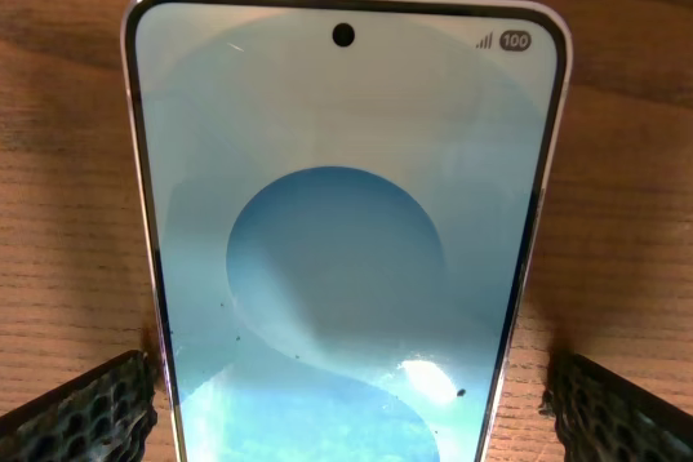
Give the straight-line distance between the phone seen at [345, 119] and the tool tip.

~5.8 cm

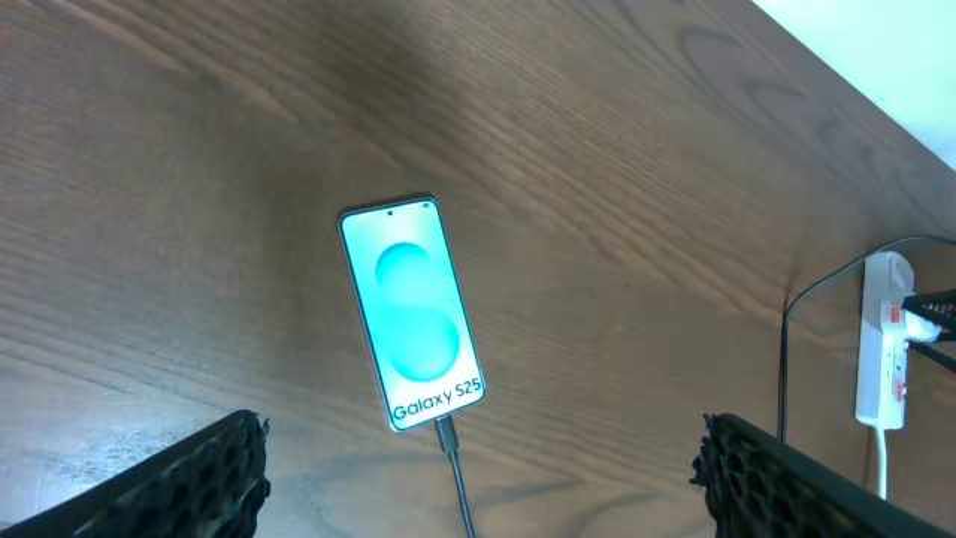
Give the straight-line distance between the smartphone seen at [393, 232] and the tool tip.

~24.0 cm

